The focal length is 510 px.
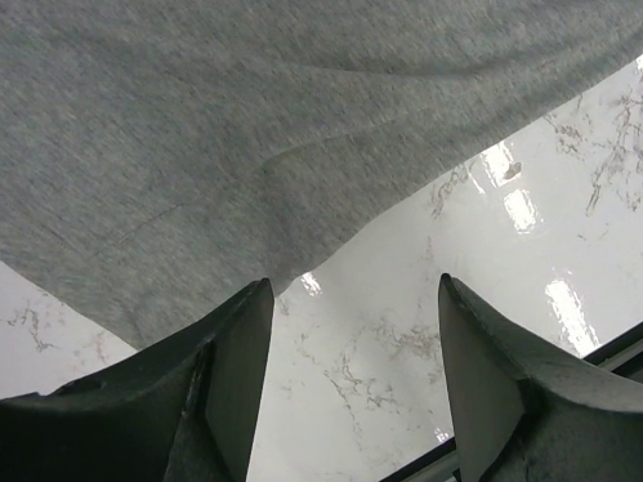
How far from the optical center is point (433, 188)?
26.8 cm

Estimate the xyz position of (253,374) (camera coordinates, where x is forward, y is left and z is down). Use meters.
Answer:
(0.132, 0.017, 0.034)

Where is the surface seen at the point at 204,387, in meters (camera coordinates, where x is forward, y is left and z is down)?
(0.087, 0.019, 0.024)

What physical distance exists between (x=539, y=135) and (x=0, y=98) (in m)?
0.263

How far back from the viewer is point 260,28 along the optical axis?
0.764 feet

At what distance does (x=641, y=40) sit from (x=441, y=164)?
0.410ft

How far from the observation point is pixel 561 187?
27.5 centimetres

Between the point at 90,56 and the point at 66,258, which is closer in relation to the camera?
the point at 90,56

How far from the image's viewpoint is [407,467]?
33.4cm

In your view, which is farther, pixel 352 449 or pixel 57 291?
pixel 352 449

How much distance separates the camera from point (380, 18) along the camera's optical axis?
0.236m

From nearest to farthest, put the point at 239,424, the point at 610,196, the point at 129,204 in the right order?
the point at 239,424, the point at 129,204, the point at 610,196

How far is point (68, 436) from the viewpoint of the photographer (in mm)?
49

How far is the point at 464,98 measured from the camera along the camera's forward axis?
253mm

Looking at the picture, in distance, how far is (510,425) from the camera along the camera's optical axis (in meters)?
0.078

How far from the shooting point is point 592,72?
0.835 feet

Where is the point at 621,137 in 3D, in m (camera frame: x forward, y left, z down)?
(0.269, -0.168, -0.058)

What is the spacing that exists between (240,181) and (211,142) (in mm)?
23

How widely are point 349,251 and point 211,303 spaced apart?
0.260ft

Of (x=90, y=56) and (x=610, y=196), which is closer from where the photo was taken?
(x=90, y=56)

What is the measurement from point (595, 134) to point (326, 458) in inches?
9.92

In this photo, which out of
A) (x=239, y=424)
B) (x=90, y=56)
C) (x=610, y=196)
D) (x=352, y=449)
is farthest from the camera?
(x=352, y=449)

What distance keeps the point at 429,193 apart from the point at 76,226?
0.590ft
